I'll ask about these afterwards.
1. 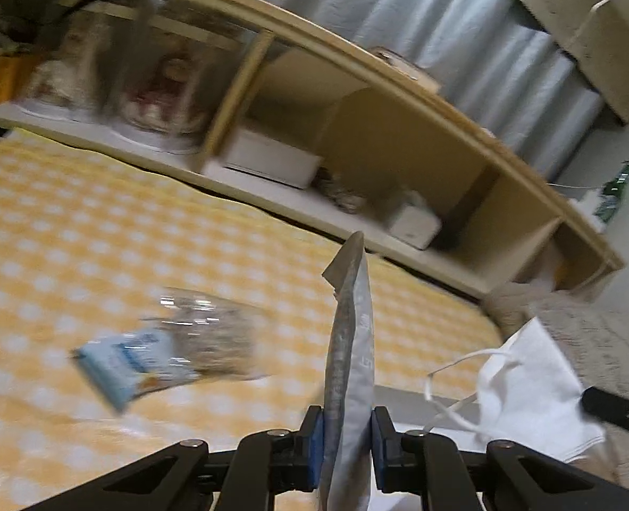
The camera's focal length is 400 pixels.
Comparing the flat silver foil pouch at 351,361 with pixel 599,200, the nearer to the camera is the flat silver foil pouch at 351,361.
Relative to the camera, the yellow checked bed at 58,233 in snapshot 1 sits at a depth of 14.7 in.
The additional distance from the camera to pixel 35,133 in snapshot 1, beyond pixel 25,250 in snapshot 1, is 6.7 in.
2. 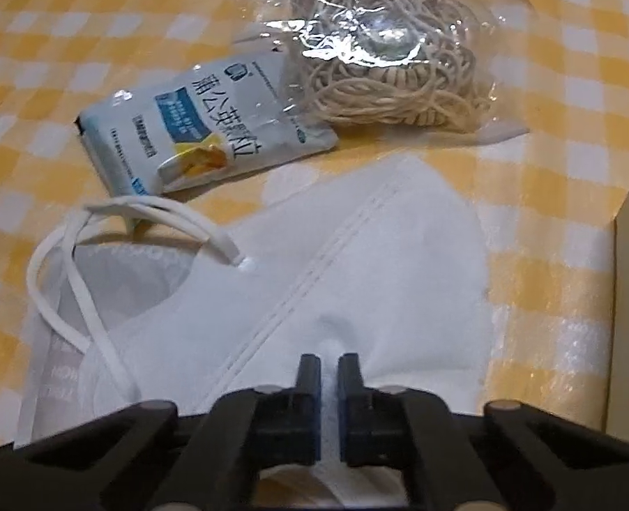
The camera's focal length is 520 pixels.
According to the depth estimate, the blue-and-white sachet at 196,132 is 7.5 in from the camera.
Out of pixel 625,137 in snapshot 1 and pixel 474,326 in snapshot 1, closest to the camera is pixel 474,326 in snapshot 1.
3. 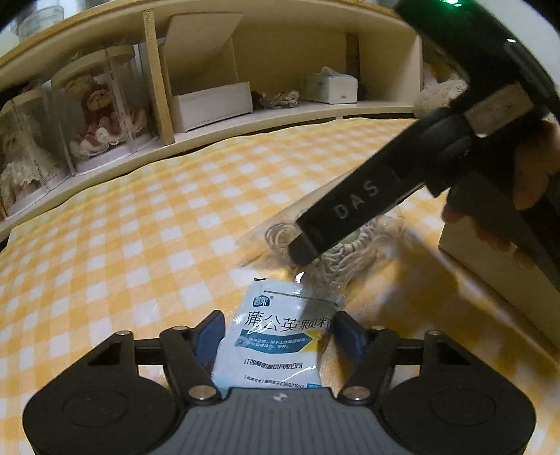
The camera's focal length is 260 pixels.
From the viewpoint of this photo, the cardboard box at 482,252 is 6.6 in away.
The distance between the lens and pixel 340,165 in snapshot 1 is 35.0 in.
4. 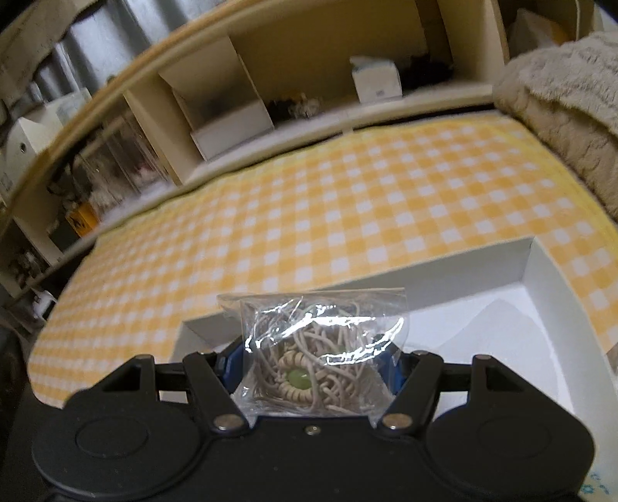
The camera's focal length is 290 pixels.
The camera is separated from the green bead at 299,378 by 4.7 in.
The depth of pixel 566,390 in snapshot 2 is 5.9 in.
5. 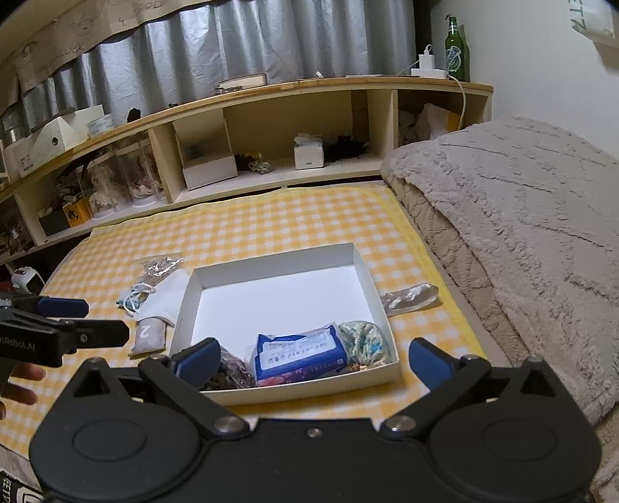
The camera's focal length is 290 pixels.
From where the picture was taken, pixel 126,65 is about 31.1 in away.
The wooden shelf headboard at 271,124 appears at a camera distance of 37.8 in.
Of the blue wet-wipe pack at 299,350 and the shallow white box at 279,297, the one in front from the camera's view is the blue wet-wipe pack.
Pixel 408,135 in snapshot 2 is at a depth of 7.8 in.
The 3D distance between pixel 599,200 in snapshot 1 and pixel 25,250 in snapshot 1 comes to 44.5 in.
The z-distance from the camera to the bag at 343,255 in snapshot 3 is 6.8 in.
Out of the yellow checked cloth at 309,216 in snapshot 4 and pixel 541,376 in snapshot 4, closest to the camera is pixel 541,376 in snapshot 4.
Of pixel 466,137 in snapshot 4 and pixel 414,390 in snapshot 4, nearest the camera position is pixel 414,390 in snapshot 4.
